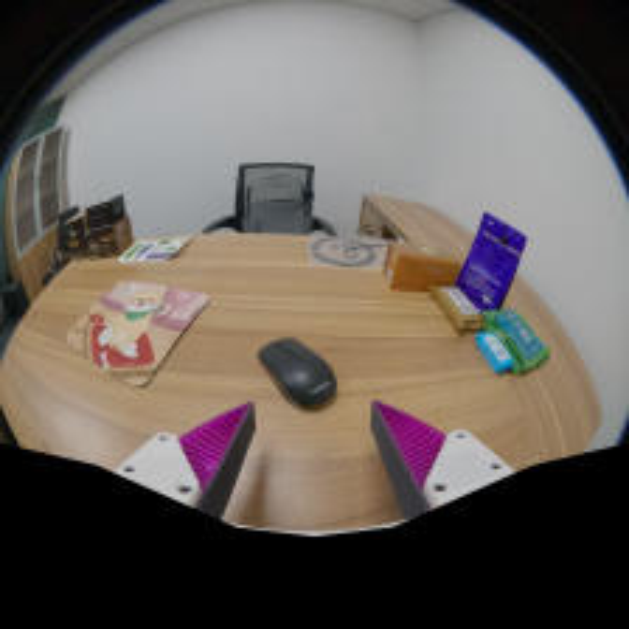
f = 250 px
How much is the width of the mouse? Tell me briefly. Around 54 mm across.
